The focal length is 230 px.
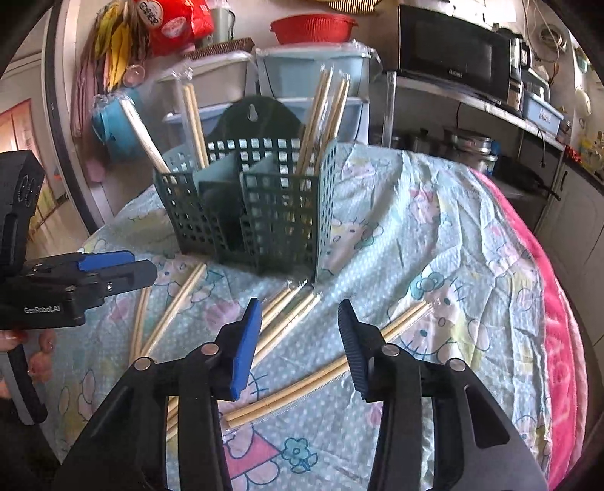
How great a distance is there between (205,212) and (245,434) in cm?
18.9

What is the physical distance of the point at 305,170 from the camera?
8.19 inches

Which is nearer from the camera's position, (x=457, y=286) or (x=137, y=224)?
(x=457, y=286)

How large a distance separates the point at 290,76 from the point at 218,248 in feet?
1.95

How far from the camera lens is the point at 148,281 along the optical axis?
14.8cm

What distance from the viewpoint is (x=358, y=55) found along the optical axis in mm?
479

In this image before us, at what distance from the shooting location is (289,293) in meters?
0.20

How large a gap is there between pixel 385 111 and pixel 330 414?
73.4 cm

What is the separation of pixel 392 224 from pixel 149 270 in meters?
0.27

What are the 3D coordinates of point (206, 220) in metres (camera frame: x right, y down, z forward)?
(-0.093, -0.028, 0.216)

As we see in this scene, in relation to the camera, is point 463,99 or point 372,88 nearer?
point 463,99

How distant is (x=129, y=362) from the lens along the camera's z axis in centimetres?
14.6

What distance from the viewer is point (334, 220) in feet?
0.97

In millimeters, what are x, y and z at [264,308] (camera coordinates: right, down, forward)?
(-31, 52, 197)

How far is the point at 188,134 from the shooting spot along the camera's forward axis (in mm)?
155

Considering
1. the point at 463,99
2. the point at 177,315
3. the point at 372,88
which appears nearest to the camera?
the point at 177,315

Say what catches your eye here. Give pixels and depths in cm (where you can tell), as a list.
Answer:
- pale blue cartoon-print cloth (433, 241): 25.0 cm
- red bowl (313, 27)
- microwave (453, 49)
- wrapped chopsticks (286, 321): 18.3 cm

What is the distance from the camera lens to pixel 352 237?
0.878 ft
